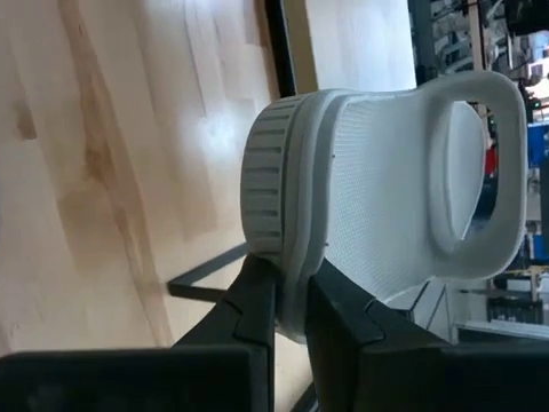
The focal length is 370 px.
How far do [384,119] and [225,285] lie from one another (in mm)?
225

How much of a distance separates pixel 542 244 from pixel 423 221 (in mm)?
3111

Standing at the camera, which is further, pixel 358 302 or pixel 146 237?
pixel 146 237

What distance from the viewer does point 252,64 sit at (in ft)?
1.245

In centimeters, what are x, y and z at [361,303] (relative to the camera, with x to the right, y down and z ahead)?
(1.7, 1.9, 7.4)

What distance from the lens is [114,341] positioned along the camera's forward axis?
9.36 inches

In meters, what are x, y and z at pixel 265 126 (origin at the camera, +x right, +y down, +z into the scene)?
(-0.002, -0.022, 0.102)

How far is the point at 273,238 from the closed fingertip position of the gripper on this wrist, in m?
0.018

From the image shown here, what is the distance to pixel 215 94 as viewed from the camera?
1.091ft

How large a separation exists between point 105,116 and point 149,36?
0.078m

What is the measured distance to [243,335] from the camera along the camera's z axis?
2.42 inches

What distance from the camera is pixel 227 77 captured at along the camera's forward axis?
0.346 metres

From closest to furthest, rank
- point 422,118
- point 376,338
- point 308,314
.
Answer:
point 376,338 → point 308,314 → point 422,118

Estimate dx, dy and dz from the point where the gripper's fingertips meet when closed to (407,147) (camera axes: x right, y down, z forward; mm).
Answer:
(55, -45, 66)

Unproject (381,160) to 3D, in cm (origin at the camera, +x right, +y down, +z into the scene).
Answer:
(4.4, -1.9, 15.5)

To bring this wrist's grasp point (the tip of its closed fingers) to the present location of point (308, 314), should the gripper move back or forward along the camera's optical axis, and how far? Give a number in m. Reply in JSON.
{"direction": "back", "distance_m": 0.021}

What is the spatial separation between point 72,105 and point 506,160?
238 millimetres

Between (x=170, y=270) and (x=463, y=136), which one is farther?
(x=170, y=270)

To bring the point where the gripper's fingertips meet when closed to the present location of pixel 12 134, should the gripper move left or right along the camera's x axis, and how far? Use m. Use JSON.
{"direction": "left", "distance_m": 0.149}

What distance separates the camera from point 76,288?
0.718ft

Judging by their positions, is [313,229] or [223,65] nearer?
[313,229]

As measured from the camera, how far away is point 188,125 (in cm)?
30.3

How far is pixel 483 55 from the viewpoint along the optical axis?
2.487 metres

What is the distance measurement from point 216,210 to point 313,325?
253 millimetres

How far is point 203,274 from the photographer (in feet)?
1.011

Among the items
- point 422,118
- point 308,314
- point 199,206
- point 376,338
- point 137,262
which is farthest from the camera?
point 199,206

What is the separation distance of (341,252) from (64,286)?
0.564 ft
